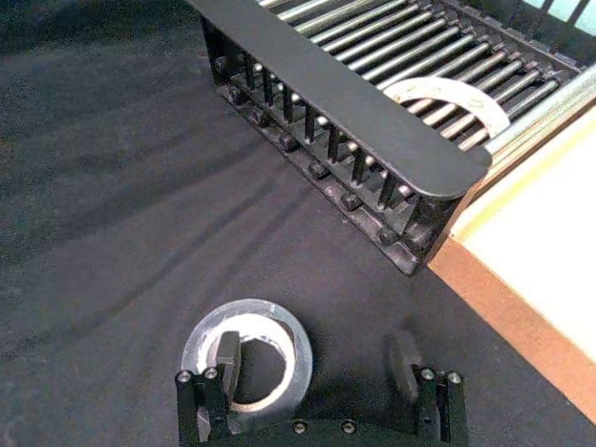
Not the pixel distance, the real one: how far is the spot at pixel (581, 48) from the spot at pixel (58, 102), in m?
0.415 meters
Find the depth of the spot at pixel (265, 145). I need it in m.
0.275 meters
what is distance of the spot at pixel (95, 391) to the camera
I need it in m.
0.186 meters
